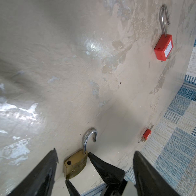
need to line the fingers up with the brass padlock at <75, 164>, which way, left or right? Left
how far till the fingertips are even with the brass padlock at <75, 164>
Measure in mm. Approximately 65 millimetres
